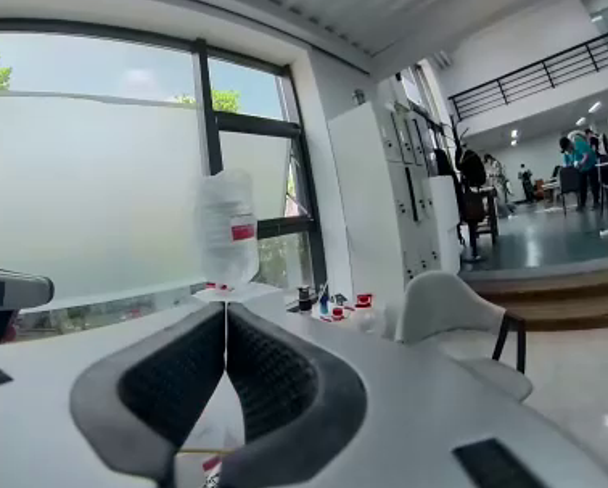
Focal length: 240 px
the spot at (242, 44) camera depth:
58 inches
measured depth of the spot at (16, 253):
28 inches
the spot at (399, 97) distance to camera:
127 inches
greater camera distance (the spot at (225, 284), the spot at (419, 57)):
The spot at (419, 57)
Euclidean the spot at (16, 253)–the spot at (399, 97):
175 inches
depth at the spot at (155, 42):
42 inches
